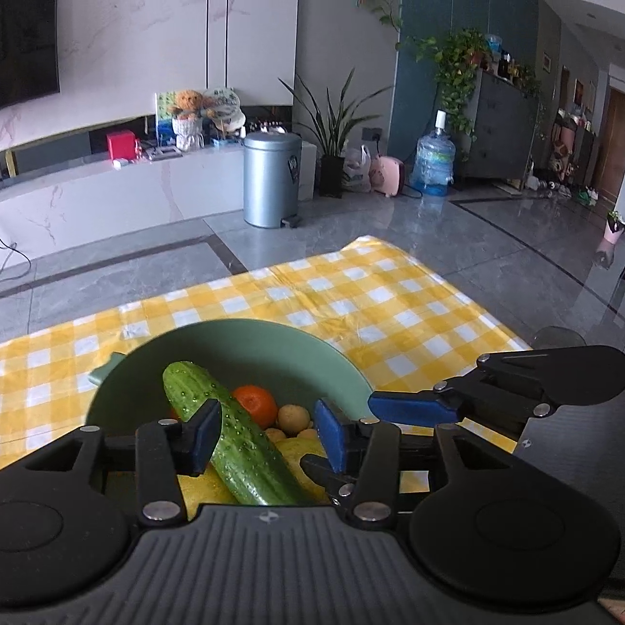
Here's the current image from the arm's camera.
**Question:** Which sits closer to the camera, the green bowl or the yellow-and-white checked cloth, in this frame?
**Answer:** the green bowl

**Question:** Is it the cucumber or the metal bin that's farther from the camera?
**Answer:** the metal bin

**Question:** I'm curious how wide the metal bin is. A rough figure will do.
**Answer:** 25 cm

